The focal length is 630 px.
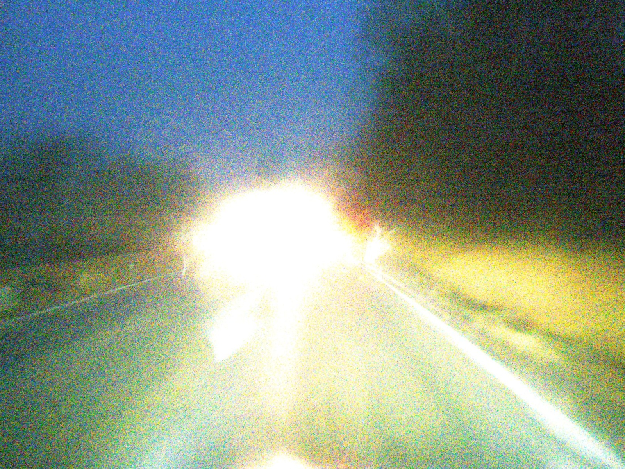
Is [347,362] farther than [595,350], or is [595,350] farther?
[595,350]

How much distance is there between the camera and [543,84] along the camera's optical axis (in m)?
19.0

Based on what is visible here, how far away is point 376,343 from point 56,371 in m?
4.04

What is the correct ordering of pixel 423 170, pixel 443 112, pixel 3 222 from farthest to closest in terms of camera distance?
pixel 3 222 → pixel 423 170 → pixel 443 112

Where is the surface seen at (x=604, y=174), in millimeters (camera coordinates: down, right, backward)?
(-1400, 7106, -15053)

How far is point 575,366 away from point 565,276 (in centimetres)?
595

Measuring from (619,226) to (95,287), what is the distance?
1300cm

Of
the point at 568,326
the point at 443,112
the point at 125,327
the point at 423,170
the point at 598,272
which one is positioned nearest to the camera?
the point at 568,326

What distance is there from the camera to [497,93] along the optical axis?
88.3ft

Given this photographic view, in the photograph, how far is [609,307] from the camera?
8938mm

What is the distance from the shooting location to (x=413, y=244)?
109 feet

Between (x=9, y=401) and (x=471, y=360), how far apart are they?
16.3 feet

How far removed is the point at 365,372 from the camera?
702 centimetres

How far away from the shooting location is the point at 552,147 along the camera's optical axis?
18.8m

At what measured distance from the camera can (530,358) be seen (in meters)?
7.46

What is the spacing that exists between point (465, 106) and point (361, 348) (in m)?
22.5

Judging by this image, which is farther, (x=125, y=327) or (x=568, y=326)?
(x=125, y=327)

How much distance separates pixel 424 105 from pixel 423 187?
1585cm

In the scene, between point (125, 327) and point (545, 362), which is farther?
point (125, 327)

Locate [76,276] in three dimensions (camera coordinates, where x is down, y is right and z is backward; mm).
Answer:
(1147, -6790, -18527)

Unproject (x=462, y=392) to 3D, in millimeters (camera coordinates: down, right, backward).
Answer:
(1491, 1492, -6208)

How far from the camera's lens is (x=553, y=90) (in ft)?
60.0

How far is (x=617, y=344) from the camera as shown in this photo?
7684 mm
